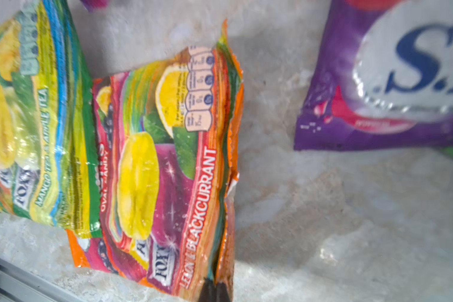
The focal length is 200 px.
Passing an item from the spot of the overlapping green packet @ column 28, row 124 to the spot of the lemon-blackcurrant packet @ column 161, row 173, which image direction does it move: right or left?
right
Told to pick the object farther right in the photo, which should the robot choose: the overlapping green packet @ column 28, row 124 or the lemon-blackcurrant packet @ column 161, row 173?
the lemon-blackcurrant packet
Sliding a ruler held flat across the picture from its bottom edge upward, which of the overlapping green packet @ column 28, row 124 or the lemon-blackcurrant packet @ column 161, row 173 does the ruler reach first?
the lemon-blackcurrant packet
